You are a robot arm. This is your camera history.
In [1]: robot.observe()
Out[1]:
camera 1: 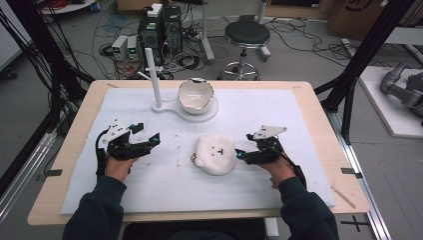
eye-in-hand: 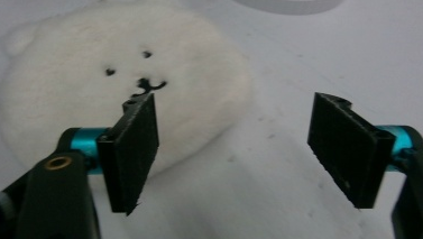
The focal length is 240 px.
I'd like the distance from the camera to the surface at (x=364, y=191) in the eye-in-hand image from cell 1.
7.7cm from the camera.
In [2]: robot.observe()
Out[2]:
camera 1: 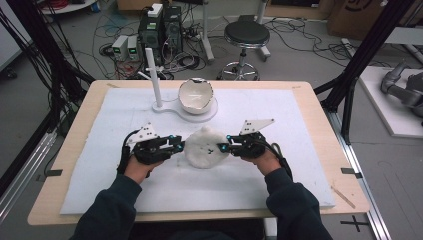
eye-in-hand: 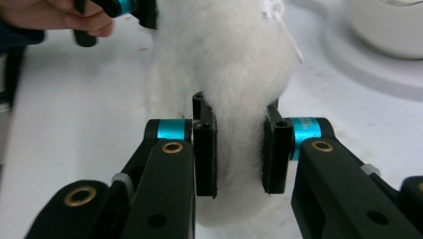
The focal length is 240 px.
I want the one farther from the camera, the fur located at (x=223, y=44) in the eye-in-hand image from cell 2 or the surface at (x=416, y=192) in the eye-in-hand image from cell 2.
The fur located at (x=223, y=44) in the eye-in-hand image from cell 2 is the farther one.
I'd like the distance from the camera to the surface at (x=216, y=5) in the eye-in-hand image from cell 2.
Somewhere near 11.3cm.
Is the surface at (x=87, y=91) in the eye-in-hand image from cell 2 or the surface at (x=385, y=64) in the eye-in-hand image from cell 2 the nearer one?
The surface at (x=385, y=64) in the eye-in-hand image from cell 2 is in front.
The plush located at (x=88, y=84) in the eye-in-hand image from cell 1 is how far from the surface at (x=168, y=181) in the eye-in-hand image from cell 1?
Roughly 7.9cm.
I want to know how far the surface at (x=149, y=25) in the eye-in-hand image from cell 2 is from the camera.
17.5cm or so.
